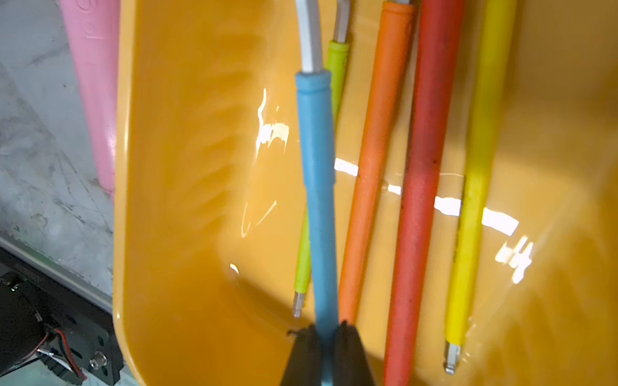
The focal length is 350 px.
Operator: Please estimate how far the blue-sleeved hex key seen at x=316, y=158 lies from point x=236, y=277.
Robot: around 6.1 inches
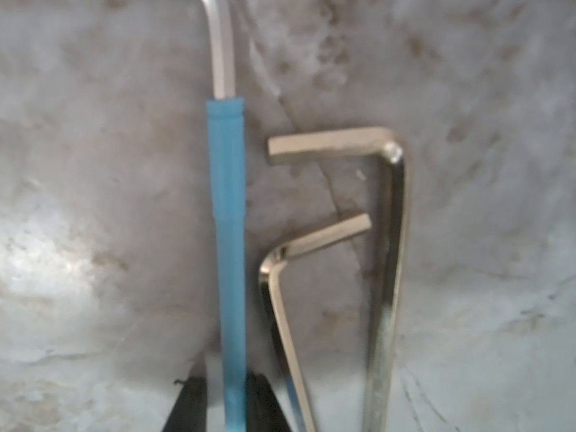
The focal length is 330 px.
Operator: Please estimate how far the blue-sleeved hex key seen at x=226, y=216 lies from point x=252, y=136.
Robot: around 0.7 inches
